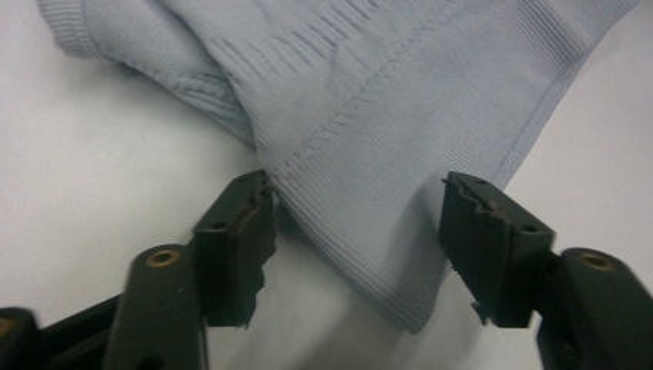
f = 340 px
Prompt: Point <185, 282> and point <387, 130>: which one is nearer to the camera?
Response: point <185, 282>

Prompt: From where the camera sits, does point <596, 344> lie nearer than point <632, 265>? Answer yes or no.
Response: yes

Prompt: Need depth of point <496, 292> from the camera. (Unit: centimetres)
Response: 7.0

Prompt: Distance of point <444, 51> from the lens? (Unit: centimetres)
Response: 12.6

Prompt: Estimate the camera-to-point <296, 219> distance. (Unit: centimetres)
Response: 9.2

